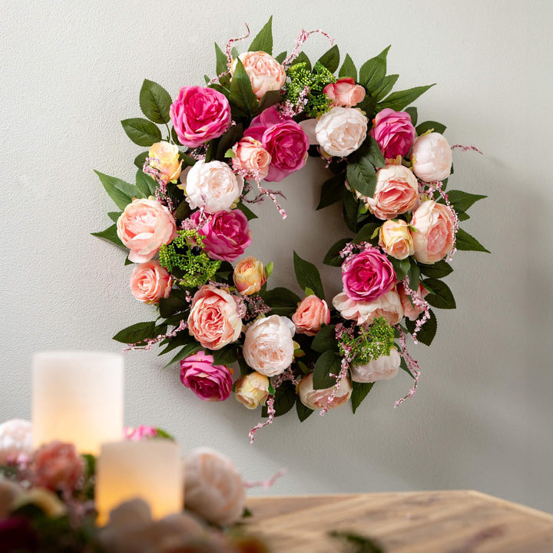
Q: Which is closer: the magenta rose at (x=279, y=143), the white pillar candle at (x=77, y=399)?
a) the magenta rose
b) the white pillar candle
A: b
Q: Which is closer: the peach flower bud at (x=213, y=487), the floral wreath?
a) the peach flower bud
b) the floral wreath
A: a
Q: Which is closer: point (x=485, y=22), the cream rose at (x=214, y=318)?
a) the cream rose at (x=214, y=318)
b) point (x=485, y=22)
A: a
Q: Check the photo: how much farther is point (x=496, y=355) than the blush pink peony at (x=145, y=228)?
a) 0.43 meters
b) 0.28 meters
c) 0.66 meters
A: b
Q: What is the depth value of point (x=188, y=436)?
a) 1.40 meters
b) 0.77 meters
c) 2.52 meters
A: a
Q: I'd like the distance from the camera to point (x=542, y=178).
a) 1.58 meters
b) 2.74 meters
c) 0.91 meters
A: a
Q: How far is the magenta rose at (x=279, y=143) from the floral wreath at (x=216, y=226)?
a) 0.14 meters
b) 1.42 meters
c) 0.31 meters
d) 0.66 meters
A: a
